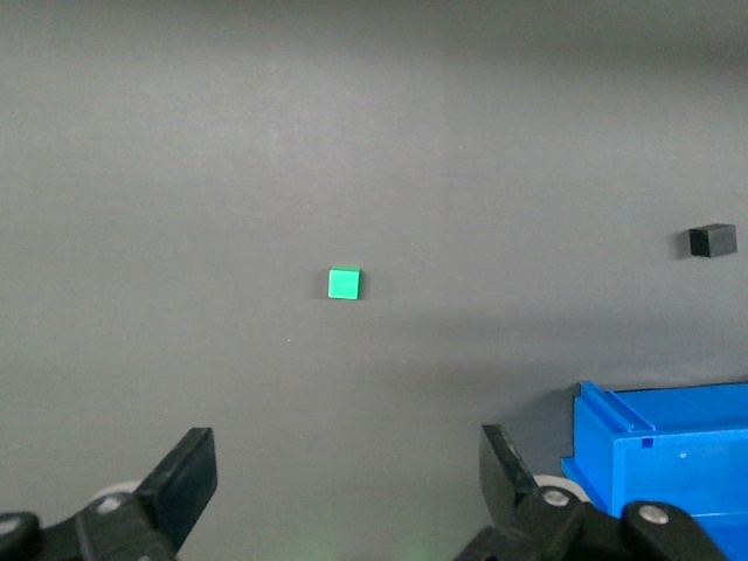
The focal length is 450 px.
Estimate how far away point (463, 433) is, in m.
0.638
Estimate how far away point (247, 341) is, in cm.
61.8
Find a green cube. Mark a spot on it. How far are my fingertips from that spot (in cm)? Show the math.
Where the fingertips would meet: pixel (349, 456), depth ≈ 16.4 cm
Green cube: pixel (344, 277), depth ≈ 57.9 cm
Ahead = object depth − fingertip depth = 57.9 − 16.4 = 41.5 cm
Right of the fingertips ≈ -3.2 cm
Down from the fingertips ≈ -7.2 cm
Distance = √(ahead² + right² + down²) = √(41.5² + (-3.2)² + (-7.2)²) = 42.2 cm
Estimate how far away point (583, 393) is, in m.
0.610
